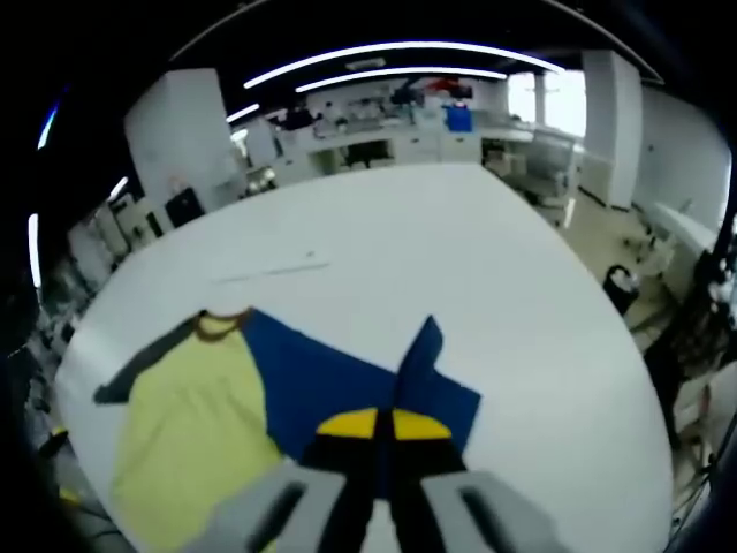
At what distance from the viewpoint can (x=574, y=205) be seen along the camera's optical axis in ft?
7.15

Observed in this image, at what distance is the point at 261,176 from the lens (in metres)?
2.85

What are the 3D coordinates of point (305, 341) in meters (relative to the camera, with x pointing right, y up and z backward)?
(-0.090, -0.053, -0.286)

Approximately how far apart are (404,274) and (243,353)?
0.831 feet

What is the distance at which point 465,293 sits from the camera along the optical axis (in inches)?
12.07

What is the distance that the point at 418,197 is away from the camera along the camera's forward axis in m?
0.56

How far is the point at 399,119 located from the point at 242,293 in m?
5.54

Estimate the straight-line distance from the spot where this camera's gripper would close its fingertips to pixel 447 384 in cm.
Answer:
10.9

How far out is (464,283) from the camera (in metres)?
0.32

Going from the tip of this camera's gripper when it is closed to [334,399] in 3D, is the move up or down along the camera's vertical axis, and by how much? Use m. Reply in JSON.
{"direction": "down", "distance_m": 0.045}

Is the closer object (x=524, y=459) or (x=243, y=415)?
(x=524, y=459)

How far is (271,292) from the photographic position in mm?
376

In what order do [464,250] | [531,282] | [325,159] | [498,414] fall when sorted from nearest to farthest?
[498,414], [531,282], [464,250], [325,159]

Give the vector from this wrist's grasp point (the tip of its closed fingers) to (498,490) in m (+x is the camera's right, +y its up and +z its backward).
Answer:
(0.023, 0.000, 0.081)

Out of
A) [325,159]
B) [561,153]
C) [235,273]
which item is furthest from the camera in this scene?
[325,159]

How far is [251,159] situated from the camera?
1.85 m

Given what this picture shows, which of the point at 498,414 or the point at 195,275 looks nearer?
the point at 498,414

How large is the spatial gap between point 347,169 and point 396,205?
2785mm

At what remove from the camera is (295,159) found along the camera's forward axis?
187.7 cm

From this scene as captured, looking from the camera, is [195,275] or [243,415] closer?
[243,415]

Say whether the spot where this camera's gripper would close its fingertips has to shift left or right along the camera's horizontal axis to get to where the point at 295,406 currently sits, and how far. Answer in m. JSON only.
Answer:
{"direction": "left", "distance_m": 0.097}

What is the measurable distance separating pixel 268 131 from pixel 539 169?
2.53 metres

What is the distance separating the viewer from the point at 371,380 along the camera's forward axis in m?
0.24

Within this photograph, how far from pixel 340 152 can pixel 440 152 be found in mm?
1446

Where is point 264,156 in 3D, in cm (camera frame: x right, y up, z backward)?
(-110.9, 138.5, -185.6)

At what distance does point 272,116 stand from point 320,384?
19.248 feet

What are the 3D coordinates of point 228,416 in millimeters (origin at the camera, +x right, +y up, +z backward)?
(-172, -135, -215)
